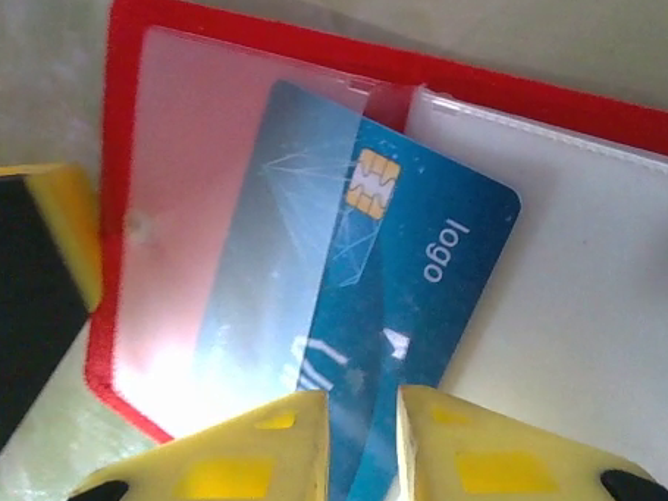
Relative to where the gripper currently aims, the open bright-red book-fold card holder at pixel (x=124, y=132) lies 60mm left and 25mm up.
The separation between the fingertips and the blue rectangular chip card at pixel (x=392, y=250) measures 30mm.
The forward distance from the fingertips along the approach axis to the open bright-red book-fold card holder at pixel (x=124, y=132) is 69mm.
